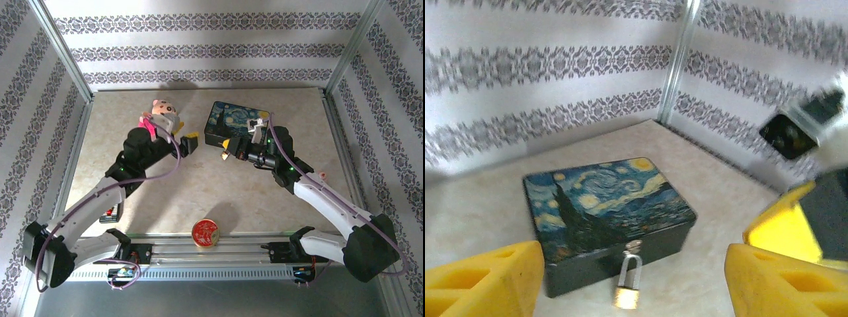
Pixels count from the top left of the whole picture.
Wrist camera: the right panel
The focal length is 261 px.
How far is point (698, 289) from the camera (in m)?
0.406
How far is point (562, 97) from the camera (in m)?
0.613
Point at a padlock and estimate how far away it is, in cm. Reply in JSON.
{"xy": [626, 291], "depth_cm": 35.9}
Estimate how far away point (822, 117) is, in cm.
18.4
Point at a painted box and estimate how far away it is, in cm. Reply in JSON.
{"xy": [610, 199], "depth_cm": 41.6}
